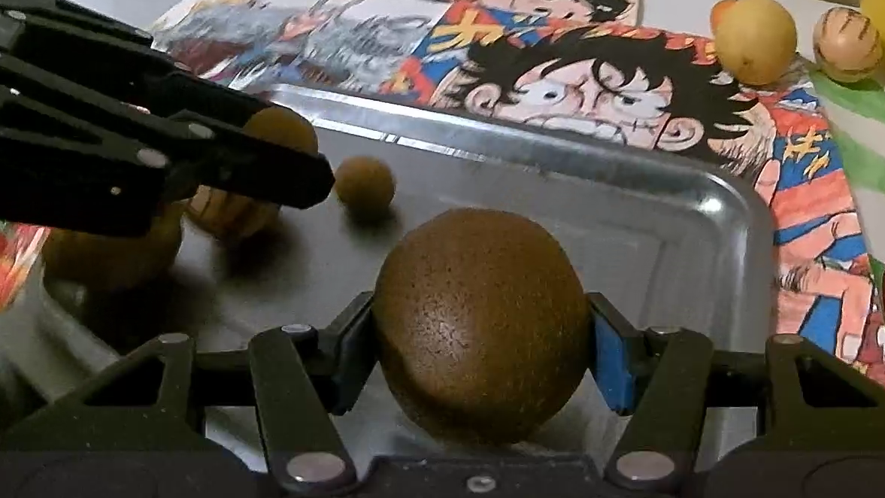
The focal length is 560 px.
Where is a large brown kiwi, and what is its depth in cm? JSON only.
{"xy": [481, 311], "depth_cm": 11.0}
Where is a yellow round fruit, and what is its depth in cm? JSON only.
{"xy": [757, 32], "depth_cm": 30.8}
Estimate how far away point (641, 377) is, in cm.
9.3
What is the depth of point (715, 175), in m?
0.245
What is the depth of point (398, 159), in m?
0.284
